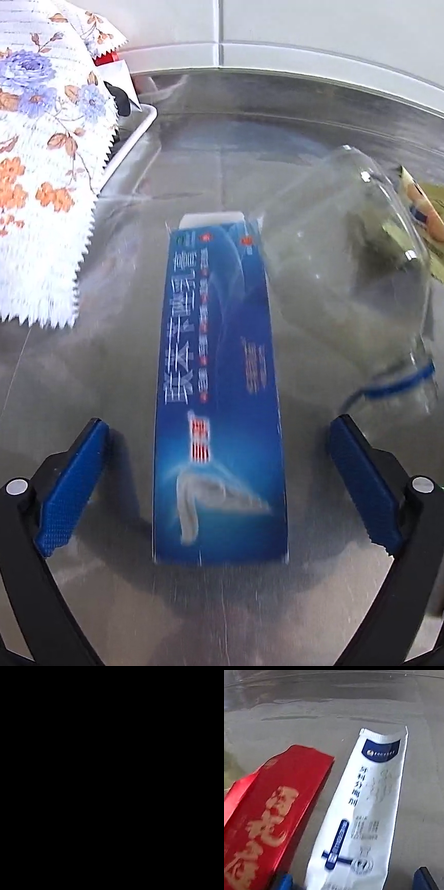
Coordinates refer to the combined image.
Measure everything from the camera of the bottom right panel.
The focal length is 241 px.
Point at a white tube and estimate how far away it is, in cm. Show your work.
Location: (356, 837)
Endpoints: (319, 831), (390, 852)
Span in the image = sqrt((390 - 319)^2 + (852 - 831)^2) = 74 px
Physical span: about 4.1 cm
Depth = focal length * physical span / span in the image = 241 * 4.1 / 74 = 13.4 cm
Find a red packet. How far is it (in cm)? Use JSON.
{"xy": [256, 829], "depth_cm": 13.1}
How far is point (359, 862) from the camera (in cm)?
12.1
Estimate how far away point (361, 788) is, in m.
0.16
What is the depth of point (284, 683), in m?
0.27
